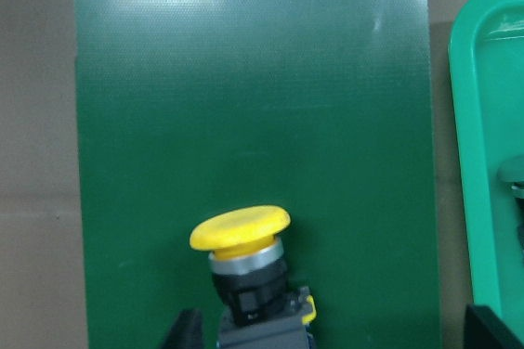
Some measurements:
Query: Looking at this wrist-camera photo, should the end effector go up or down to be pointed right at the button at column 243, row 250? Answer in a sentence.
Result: In the camera picture, the vertical way to aim at the button at column 243, row 250 is up.
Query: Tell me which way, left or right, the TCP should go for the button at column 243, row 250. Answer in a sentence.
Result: Relative to my fingers, the button at column 243, row 250 is on my left.
